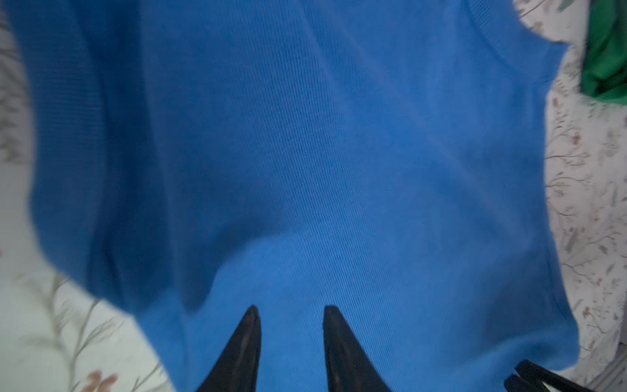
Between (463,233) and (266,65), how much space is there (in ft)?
0.618

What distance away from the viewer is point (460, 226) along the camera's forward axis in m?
0.176

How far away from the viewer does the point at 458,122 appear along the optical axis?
16.4cm

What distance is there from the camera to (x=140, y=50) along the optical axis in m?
0.098

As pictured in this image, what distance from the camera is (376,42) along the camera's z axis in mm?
134

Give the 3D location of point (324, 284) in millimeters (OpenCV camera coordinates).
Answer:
(17, 53, 138)

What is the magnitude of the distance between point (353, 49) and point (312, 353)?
0.178 meters

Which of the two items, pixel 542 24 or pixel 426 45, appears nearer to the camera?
pixel 426 45

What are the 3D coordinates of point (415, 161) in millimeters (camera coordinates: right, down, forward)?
(82, -21, 151)

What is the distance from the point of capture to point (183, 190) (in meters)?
0.111

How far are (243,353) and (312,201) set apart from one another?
0.078m

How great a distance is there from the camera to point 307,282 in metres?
0.134

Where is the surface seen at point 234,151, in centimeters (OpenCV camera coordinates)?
(-3.2, -2.1, 11.3)

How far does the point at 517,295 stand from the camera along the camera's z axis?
0.218 metres

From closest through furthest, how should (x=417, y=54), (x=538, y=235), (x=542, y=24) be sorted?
1. (x=417, y=54)
2. (x=542, y=24)
3. (x=538, y=235)

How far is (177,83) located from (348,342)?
12.1 centimetres

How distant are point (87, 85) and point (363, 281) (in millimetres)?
175

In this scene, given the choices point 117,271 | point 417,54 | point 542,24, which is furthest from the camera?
point 542,24

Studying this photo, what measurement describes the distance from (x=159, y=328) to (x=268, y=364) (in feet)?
0.219

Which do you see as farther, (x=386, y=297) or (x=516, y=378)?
(x=516, y=378)

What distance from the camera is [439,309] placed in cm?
17.8

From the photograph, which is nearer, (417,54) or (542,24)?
(417,54)

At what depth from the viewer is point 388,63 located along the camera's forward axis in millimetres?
137
